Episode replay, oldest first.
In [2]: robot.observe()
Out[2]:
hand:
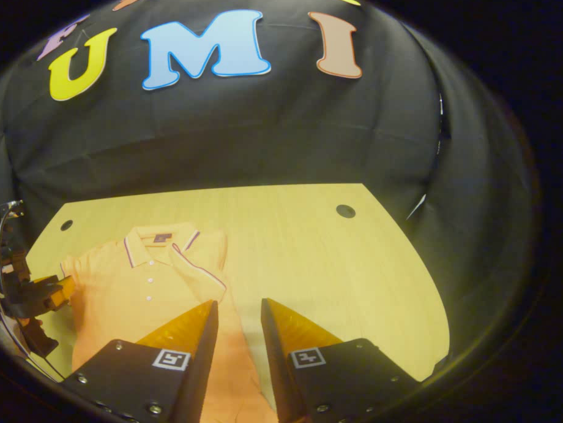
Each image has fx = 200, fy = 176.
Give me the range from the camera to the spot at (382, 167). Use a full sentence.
The spot at (382, 167) has a depth from the camera of 600mm.
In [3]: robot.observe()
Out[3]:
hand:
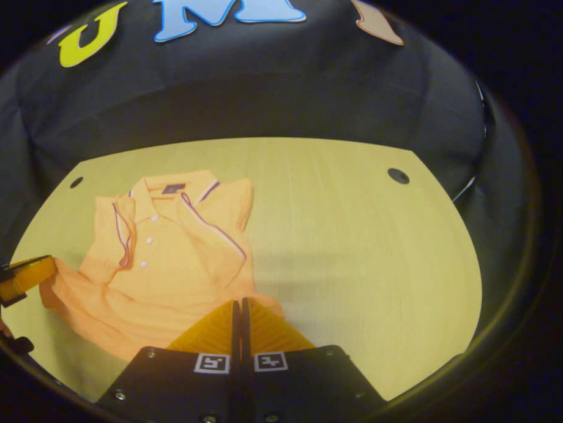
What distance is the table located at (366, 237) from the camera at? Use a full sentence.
Relative to the camera, the table located at (366, 237) sits at a depth of 253mm.
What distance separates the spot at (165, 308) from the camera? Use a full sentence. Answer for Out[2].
The camera depth at the spot at (165, 308) is 227mm.
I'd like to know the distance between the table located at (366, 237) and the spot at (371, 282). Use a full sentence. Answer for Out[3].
The real-world distance between the table located at (366, 237) and the spot at (371, 282) is approximately 73mm.
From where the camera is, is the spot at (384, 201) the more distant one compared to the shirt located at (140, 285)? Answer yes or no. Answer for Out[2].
yes
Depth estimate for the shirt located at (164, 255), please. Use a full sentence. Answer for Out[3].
The shirt located at (164, 255) appears at a camera distance of 209mm.
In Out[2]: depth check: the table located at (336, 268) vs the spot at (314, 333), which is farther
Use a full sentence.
Of the table located at (336, 268) and the spot at (314, 333), the one with the larger depth is the table located at (336, 268).
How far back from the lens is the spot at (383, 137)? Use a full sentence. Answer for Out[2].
The spot at (383, 137) appears at a camera distance of 541mm.
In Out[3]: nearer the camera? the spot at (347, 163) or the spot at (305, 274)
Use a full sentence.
Of the two, the spot at (347, 163) and the spot at (305, 274), the one nearest the camera is the spot at (305, 274).
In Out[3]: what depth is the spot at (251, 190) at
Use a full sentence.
Seen from the camera, the spot at (251, 190) lies at a depth of 302mm.
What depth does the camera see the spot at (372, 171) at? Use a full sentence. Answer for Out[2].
The picture puts the spot at (372, 171) at a depth of 616mm.
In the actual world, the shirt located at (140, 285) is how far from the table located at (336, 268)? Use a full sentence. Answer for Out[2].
A straight line from the shirt located at (140, 285) to the table located at (336, 268) would be 350mm long.
